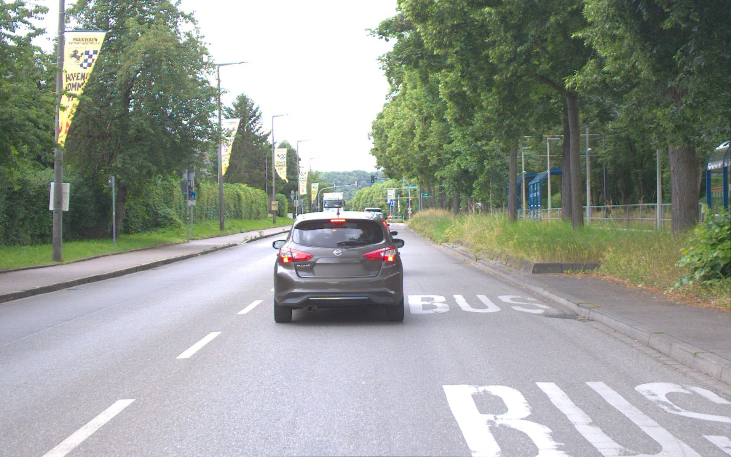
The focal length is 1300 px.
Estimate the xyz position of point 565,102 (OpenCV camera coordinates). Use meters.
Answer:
(6.28, -3.73, 40.39)

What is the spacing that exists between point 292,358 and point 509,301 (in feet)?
28.3

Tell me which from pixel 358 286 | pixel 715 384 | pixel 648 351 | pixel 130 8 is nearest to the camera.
pixel 715 384

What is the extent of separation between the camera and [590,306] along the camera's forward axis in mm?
19510

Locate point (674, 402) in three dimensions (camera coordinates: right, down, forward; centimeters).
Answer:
(248, 141, 1039)

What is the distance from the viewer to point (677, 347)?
45.2 ft

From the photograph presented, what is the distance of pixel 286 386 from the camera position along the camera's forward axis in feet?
37.2

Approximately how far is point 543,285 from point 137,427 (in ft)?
55.1

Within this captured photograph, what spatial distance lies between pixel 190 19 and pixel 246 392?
47.4 meters

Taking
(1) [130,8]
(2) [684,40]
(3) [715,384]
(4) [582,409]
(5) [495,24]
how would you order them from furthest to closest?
(1) [130,8]
(5) [495,24]
(2) [684,40]
(3) [715,384]
(4) [582,409]

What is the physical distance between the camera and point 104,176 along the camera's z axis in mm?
57920

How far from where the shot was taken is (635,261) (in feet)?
85.1

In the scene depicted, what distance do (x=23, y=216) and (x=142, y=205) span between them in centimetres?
2416

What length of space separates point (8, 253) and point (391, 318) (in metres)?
23.2

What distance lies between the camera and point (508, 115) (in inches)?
1616

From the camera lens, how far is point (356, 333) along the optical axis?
16.2 m

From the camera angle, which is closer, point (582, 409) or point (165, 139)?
point (582, 409)

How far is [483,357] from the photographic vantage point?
13.6 meters

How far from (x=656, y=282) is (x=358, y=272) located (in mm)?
8299

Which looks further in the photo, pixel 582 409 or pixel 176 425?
pixel 582 409

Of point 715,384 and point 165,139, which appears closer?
point 715,384

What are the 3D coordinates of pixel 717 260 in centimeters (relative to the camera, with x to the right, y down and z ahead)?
(518, 53, 1911)

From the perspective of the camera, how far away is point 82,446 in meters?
8.60
